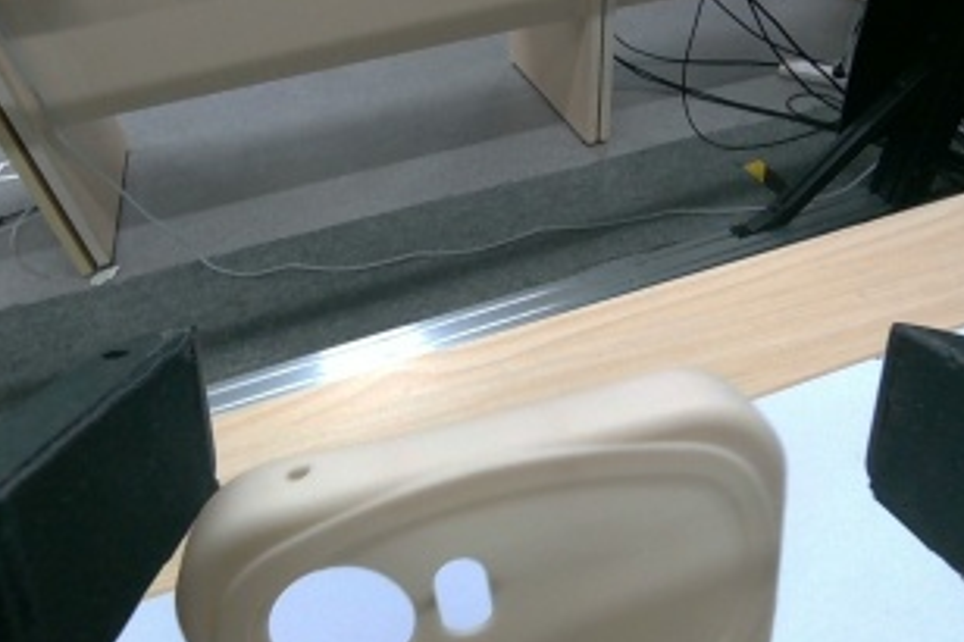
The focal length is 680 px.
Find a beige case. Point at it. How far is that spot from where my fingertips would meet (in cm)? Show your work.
Where the fingertips would meet: pixel (540, 343), depth: about 11.4 cm
Beige case: pixel (602, 493), depth: about 8.6 cm
Forward = object depth - fingertip depth = 8.6 - 11.4 = -2.8 cm
Right of the fingertips: about 0.6 cm
Down from the fingertips: about 1.7 cm
Straight-line distance = sqrt(forward^2 + right^2 + down^2) = sqrt((-2.8)^2 + 0.6^2 + 1.7^2) = 3.3 cm
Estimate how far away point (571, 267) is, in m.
1.395
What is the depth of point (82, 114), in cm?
129.2
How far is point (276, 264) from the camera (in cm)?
147.0
